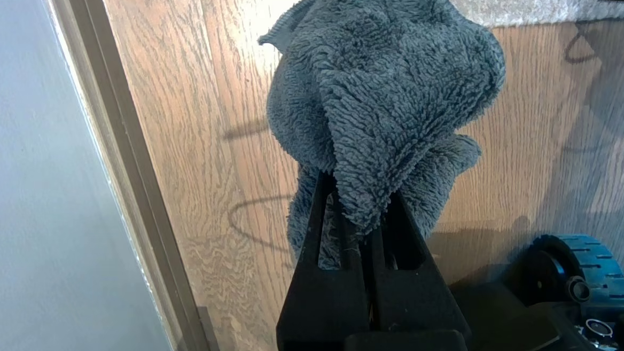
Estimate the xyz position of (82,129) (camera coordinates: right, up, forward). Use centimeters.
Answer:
(-26.1, 5.3, 40.2)

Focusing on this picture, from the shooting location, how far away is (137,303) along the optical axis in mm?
482

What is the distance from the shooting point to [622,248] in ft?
1.716

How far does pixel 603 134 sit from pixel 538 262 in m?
0.198

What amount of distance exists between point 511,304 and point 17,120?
2.047 ft

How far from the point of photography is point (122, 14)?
16.94 inches

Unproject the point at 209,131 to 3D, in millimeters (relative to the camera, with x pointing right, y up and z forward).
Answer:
(-142, 61, 486)

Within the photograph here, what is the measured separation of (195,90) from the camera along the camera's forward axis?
465 millimetres

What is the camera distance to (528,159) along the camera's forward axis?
1.574 feet

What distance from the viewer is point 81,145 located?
1.310 feet

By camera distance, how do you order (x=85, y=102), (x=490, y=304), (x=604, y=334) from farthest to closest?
(x=490, y=304) → (x=85, y=102) → (x=604, y=334)

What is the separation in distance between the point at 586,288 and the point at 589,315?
0.055 m

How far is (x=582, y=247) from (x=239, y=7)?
533mm

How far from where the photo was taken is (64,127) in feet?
1.244

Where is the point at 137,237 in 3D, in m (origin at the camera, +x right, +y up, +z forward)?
(-0.236, -0.084, 0.476)

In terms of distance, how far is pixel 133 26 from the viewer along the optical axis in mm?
435

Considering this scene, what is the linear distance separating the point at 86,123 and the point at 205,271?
0.961 feet

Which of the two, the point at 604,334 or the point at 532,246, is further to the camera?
the point at 532,246

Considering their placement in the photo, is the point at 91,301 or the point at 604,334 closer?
the point at 604,334

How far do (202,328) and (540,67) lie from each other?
0.680m

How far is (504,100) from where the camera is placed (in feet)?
1.479

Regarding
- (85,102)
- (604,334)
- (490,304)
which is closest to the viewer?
(604,334)

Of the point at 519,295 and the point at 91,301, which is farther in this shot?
the point at 519,295
